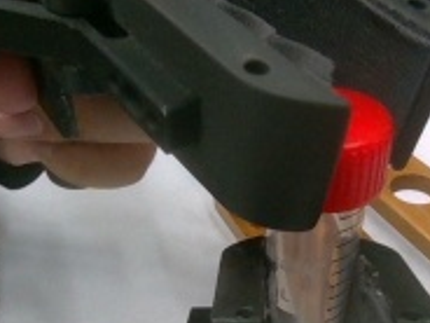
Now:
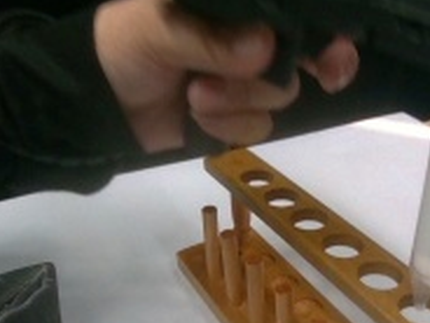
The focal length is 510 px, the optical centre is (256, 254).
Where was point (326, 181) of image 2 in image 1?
hidden
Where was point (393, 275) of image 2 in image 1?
out of view
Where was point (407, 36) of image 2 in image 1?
moved
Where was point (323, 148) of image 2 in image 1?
hidden
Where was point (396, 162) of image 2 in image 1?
out of view
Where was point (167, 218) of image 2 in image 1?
hidden
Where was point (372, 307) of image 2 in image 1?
out of view
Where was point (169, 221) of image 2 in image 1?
hidden
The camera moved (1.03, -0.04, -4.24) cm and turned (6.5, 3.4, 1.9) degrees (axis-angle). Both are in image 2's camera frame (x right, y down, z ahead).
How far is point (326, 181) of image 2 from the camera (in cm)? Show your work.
Match in image 1: hidden, so can't triangulate
Depth by eye ≈ 50.6 cm
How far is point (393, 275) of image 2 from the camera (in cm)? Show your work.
Match in image 1: out of view, so can't triangulate
Depth by eye ≈ 26.1 cm
